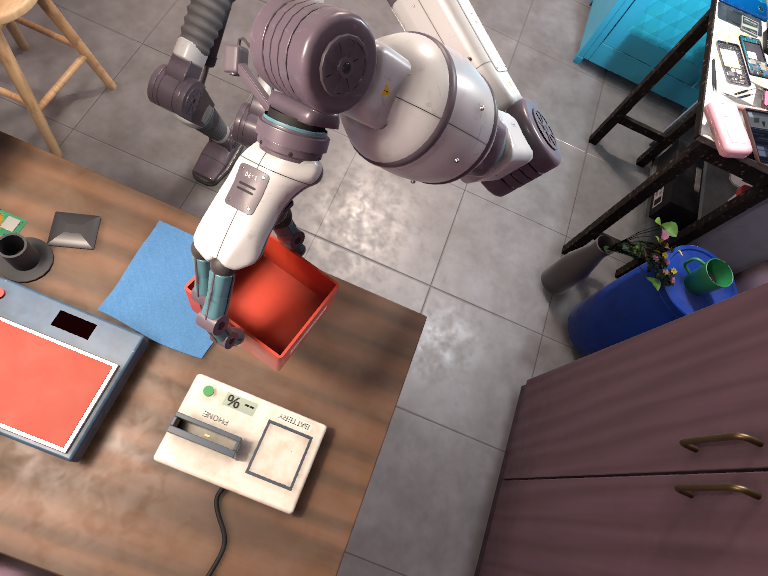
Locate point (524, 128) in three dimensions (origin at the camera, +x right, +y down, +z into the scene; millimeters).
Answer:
(198, -225, 733)

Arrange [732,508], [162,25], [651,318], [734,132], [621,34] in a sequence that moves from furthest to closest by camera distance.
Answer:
[621,34], [162,25], [651,318], [734,132], [732,508]

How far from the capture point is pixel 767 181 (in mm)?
1346

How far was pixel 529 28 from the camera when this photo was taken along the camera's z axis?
2314mm

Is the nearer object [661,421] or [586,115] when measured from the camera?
[661,421]

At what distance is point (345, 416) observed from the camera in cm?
74.7

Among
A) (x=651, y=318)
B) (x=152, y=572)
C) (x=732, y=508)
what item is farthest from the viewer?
(x=651, y=318)

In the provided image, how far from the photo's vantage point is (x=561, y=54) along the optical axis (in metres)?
2.300

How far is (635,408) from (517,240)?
0.943 meters

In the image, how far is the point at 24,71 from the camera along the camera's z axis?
1701mm

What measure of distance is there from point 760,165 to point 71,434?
1480 millimetres

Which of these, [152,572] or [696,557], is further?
[696,557]

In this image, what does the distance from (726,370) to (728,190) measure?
3.679ft

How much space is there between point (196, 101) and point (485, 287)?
1065 mm

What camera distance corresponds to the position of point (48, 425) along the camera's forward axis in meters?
0.617

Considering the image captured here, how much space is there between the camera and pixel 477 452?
5.202ft

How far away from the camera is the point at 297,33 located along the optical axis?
1.307 ft

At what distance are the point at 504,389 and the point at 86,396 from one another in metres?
1.299

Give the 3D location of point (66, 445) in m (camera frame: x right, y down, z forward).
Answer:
(-0.376, 0.186, 0.616)

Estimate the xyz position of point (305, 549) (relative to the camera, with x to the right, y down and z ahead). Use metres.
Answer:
(-0.102, 0.339, 0.675)

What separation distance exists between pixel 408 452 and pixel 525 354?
520 mm

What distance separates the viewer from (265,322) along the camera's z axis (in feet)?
2.068

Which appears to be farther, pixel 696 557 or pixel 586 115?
pixel 586 115
